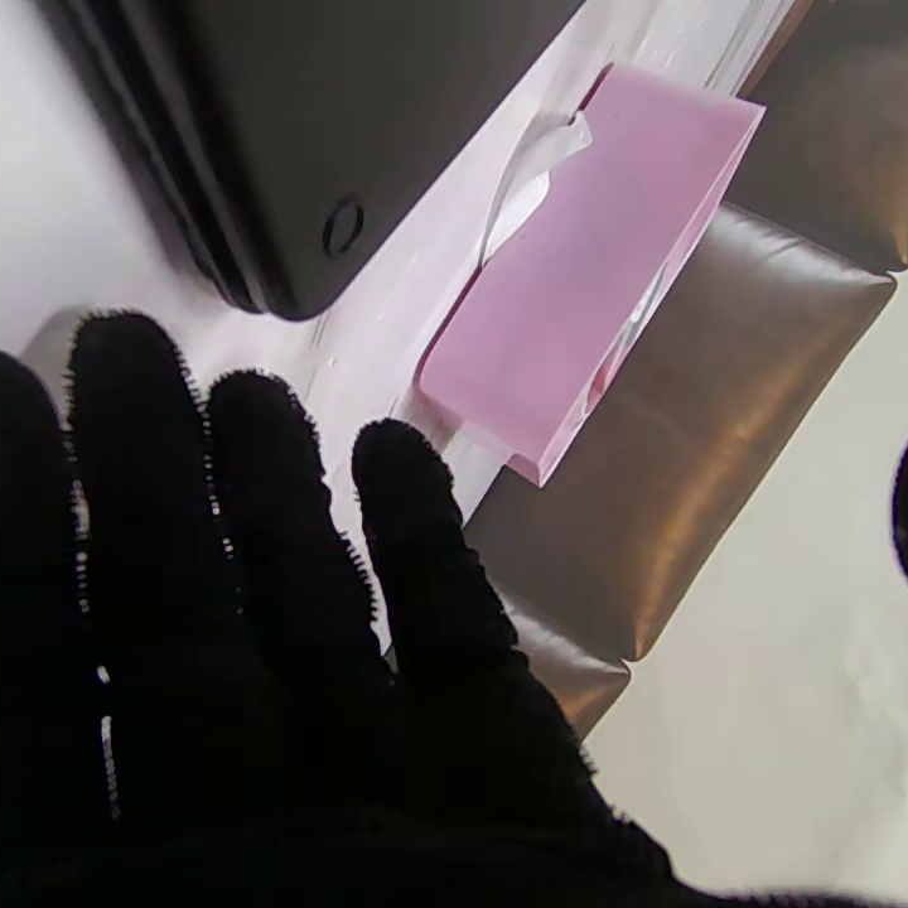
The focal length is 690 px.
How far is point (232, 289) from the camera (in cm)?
13.4
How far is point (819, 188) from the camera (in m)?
0.583
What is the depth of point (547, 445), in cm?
26.1
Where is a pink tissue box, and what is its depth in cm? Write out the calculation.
Position in the image: (558, 307)
Edges: (474, 437), (693, 89)
Span in the image = sqrt((693 - 474)^2 + (437 - 89)^2) = 411 px
Real span ≈ 15.7 cm
Depth = focal length * real span / span in the image = 690 * 15.7 / 411 = 26.4 cm
